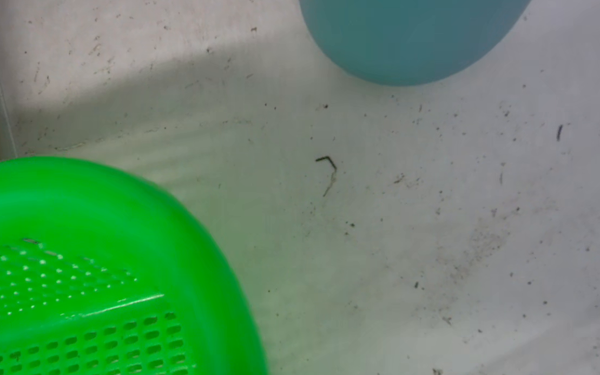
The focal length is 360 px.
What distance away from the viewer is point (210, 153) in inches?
7.39

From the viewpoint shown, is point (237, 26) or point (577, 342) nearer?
point (577, 342)

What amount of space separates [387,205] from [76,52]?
0.634 feet

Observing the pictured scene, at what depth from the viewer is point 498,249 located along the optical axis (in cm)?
16.8

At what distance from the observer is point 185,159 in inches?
7.42

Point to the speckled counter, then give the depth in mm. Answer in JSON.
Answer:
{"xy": [530, 298], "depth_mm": 163}

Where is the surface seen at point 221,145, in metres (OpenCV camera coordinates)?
(-0.042, -0.020, 0.188)

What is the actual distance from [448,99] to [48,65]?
221 millimetres

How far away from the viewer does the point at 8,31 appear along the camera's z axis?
214 millimetres

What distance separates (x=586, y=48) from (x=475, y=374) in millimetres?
140

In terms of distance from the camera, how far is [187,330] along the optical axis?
82 mm

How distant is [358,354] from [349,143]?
9.2 centimetres

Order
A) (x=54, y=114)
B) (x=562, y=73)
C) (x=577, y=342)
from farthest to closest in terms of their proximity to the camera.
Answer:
(x=54, y=114), (x=562, y=73), (x=577, y=342)

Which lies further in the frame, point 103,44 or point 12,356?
point 103,44

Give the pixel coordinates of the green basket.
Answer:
(230, 331)

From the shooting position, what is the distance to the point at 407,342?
0.163m

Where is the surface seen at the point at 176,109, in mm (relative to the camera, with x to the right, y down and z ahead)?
(-68, -39, 194)

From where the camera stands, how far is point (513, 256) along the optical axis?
16.7 cm

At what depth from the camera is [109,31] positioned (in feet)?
0.678
